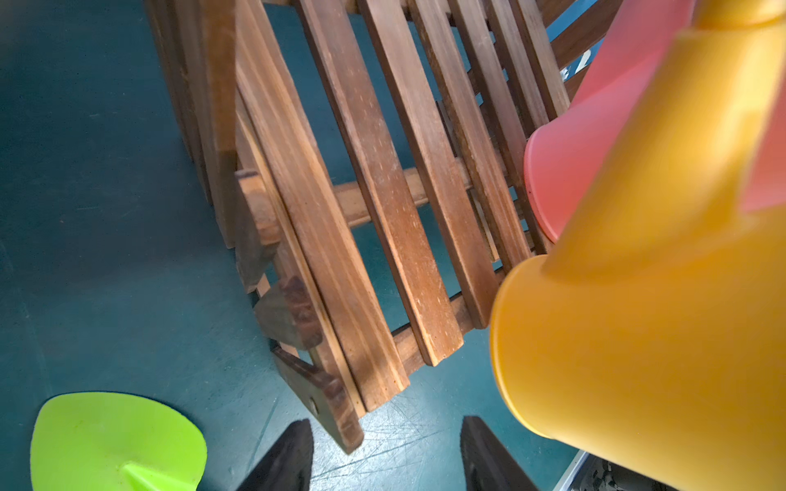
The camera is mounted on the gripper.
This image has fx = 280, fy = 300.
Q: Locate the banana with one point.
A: banana not visible
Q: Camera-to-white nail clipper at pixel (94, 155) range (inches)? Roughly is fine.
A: no white nail clipper in view
